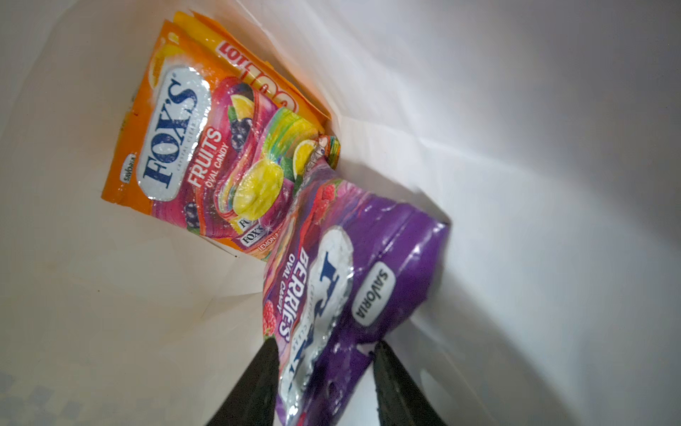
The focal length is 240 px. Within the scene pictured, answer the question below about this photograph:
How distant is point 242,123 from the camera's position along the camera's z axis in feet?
0.55

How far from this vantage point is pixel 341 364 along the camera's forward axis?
0.09 m

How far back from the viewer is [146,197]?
0.19m

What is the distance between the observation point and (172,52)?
0.15 metres

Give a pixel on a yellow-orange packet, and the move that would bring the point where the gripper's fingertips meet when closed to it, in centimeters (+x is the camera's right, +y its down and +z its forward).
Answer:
(258, 66), offset (-4.6, -14.6, 7.0)

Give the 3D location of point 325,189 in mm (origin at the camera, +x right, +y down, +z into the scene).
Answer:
(-1, -12, 118)

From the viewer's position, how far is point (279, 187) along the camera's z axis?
7.27 inches

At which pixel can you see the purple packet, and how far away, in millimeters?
(367, 265), 80 millimeters

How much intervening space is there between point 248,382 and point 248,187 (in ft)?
0.45

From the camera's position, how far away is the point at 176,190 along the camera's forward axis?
18.5cm

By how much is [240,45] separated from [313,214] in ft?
0.41

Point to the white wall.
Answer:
(516, 148)

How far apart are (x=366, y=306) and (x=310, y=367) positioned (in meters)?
0.03

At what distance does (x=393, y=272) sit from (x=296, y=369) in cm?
5.4

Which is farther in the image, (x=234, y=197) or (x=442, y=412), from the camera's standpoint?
(x=234, y=197)

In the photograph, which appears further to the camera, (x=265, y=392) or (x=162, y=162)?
(x=162, y=162)

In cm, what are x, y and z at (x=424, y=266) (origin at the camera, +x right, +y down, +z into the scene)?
(3.2, 1.6, 7.7)

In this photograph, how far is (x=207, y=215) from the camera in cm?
19.3

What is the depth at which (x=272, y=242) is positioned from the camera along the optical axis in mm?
206

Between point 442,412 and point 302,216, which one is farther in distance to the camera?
point 302,216
